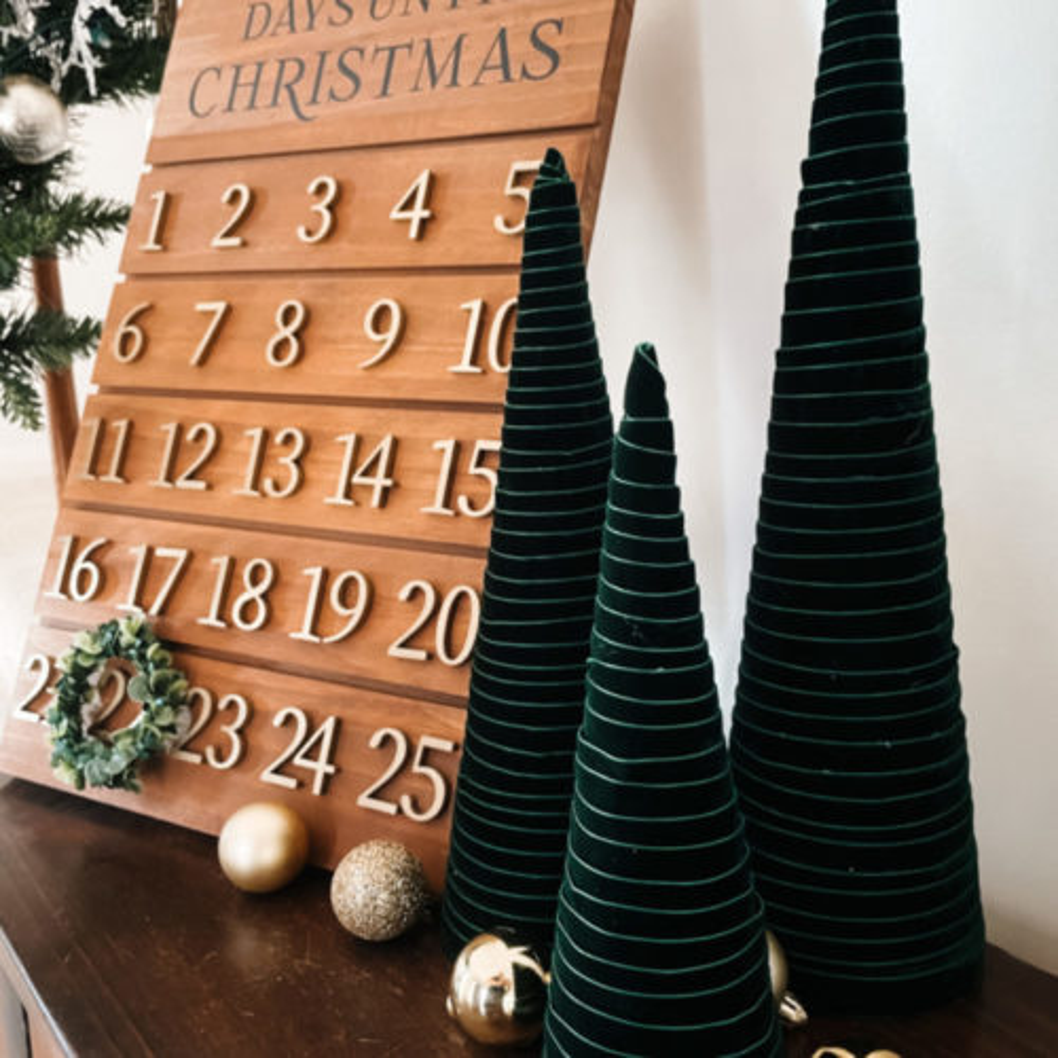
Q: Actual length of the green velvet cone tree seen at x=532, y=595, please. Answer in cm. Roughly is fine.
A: 30 centimeters
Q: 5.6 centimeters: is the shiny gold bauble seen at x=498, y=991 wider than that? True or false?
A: false
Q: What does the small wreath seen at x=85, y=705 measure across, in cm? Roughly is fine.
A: 7 centimeters
